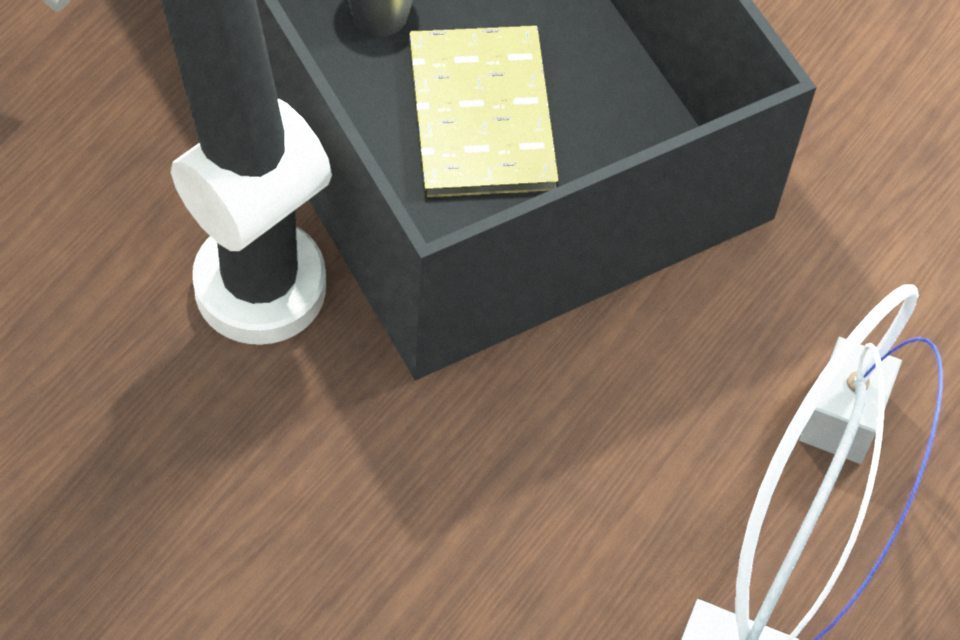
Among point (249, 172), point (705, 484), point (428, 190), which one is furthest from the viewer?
point (428, 190)

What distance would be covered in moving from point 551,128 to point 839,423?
43.7 cm

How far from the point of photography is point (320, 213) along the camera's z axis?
6.661 feet

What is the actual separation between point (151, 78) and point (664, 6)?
520 mm

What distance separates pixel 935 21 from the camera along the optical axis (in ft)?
7.223

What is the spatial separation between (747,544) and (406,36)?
2.545 feet

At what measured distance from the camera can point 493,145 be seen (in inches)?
81.52

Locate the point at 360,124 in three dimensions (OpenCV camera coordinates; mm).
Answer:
(-119, -195, 2096)

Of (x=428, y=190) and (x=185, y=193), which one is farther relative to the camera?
(x=428, y=190)

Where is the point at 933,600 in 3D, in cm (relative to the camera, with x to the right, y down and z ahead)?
(40.6, 25.1, 187.5)

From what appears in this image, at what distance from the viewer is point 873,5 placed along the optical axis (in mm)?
2208

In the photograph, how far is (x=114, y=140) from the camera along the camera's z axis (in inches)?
81.70

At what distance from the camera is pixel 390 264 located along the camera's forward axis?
1.868 meters

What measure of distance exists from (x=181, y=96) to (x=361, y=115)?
0.598 feet

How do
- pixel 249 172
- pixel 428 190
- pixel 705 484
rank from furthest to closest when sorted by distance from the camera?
pixel 428 190 > pixel 705 484 > pixel 249 172

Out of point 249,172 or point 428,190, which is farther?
point 428,190

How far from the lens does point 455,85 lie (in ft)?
6.905

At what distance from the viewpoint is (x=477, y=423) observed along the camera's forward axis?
1940 millimetres

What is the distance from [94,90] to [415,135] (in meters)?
0.326

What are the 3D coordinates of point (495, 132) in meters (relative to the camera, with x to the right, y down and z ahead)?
(0.015, -0.186, 2.079)

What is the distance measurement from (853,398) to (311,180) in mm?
526

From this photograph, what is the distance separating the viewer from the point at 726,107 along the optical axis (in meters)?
2.039
